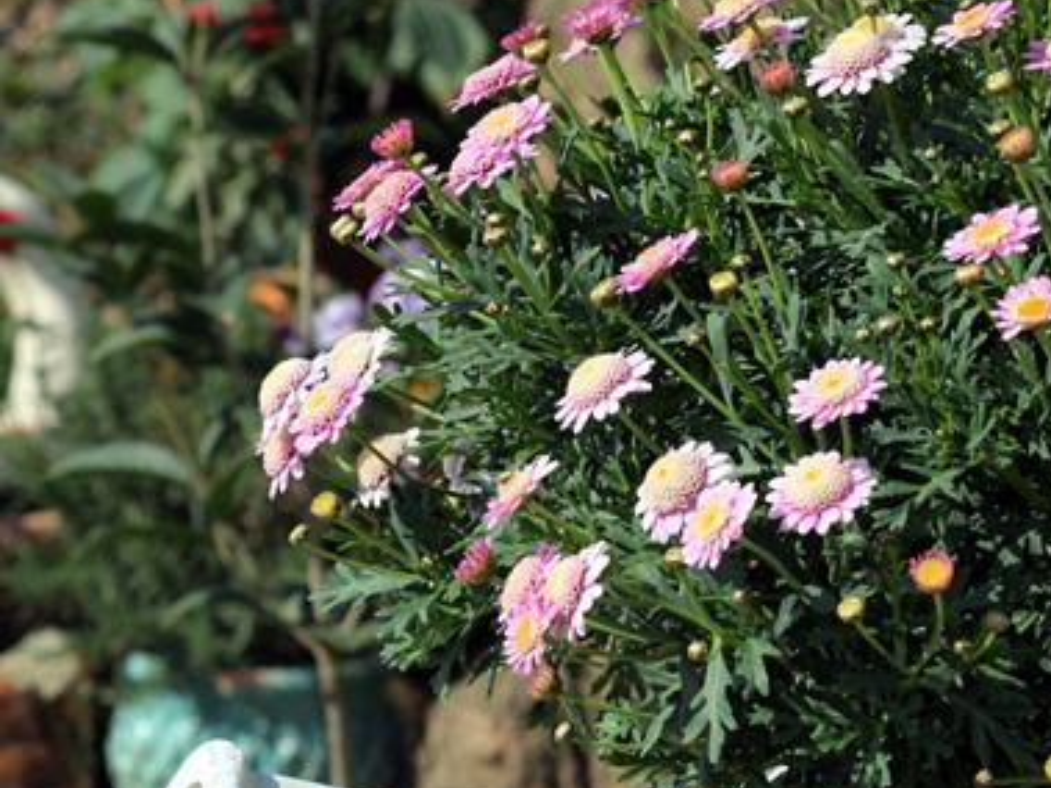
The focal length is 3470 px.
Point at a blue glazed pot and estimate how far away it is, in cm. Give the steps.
Location: (245, 722)
Edges: (109, 728), (403, 725)
Size in pixels = √((403 − 109)² + (728 − 725)²) = 294 px
Actual size ≈ 18.9 cm
Distance from the camera = focal length × actual size / size in pixels = 3470 × 18.9 / 294 = 223.1 cm
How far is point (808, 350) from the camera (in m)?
1.047
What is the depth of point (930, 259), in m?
1.049
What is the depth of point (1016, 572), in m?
1.023
